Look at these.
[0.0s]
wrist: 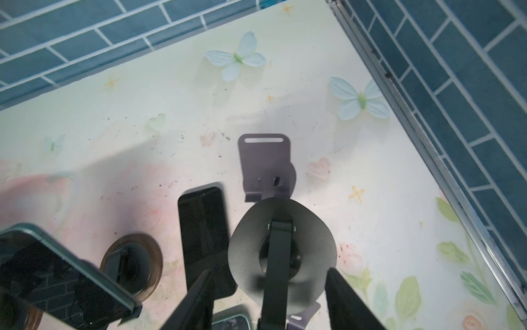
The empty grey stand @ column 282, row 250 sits 12.4 cm from the camera.
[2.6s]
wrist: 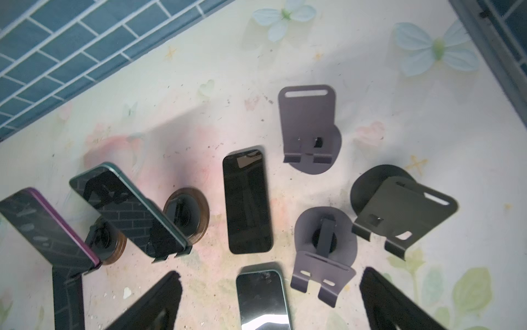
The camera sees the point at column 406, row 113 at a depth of 25.6 cm.
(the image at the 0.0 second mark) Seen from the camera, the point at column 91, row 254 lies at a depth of 28.9 cm.
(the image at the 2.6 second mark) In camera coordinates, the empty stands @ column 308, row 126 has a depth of 21.1 cm.
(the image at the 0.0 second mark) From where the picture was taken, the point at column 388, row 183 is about 29.1 cm away.
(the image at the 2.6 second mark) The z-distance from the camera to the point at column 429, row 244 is 22.7 cm.
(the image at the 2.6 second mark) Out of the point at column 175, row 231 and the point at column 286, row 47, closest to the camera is the point at column 175, row 231.
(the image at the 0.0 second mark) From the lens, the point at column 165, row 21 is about 37.4 cm away.
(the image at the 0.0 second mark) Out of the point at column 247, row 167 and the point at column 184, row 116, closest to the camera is the point at column 247, row 167.
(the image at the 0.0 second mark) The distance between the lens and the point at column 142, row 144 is 33.0 cm.
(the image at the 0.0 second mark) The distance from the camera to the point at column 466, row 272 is 25.6 cm.
